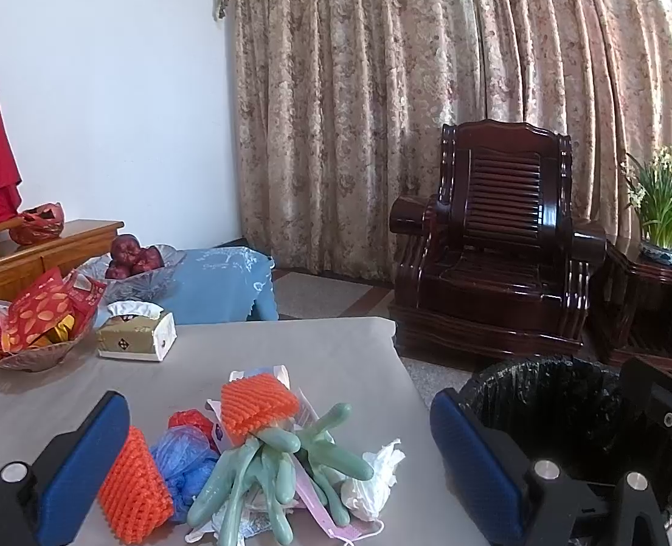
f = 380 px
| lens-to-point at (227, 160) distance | 2.6 metres |
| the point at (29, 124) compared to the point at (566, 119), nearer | the point at (29, 124) |
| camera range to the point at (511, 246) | 1.7 metres |
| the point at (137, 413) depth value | 0.4 metres |
